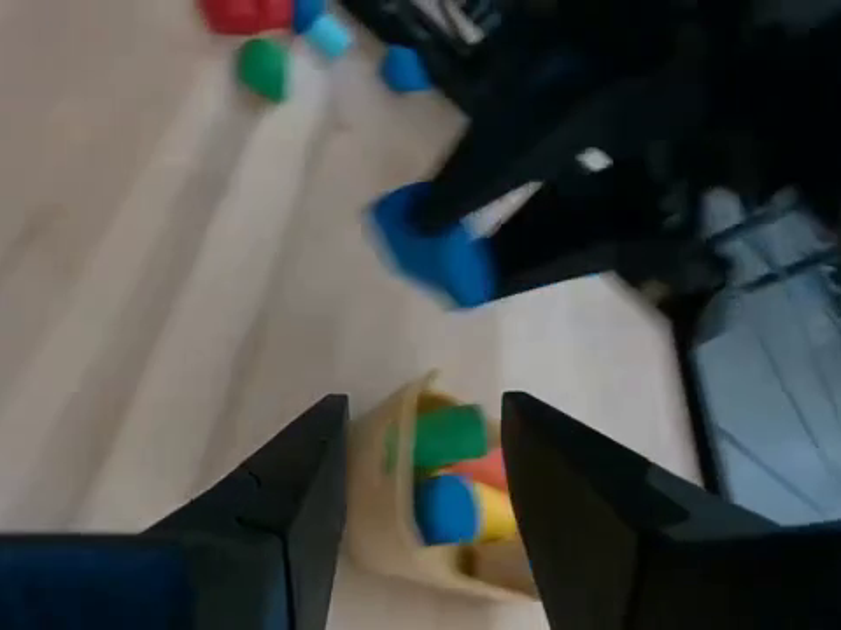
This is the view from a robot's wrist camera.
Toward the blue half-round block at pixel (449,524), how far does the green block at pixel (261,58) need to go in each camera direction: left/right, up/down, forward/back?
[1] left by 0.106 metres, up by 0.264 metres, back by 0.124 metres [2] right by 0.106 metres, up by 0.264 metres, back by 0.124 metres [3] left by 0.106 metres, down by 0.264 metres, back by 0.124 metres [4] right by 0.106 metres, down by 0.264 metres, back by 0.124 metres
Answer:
[4] right by 0.106 metres, down by 0.264 metres, back by 0.124 metres
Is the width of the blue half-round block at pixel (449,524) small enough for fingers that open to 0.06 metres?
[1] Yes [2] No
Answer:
[1] Yes
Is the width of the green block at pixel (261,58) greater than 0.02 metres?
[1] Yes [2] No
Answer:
[1] Yes
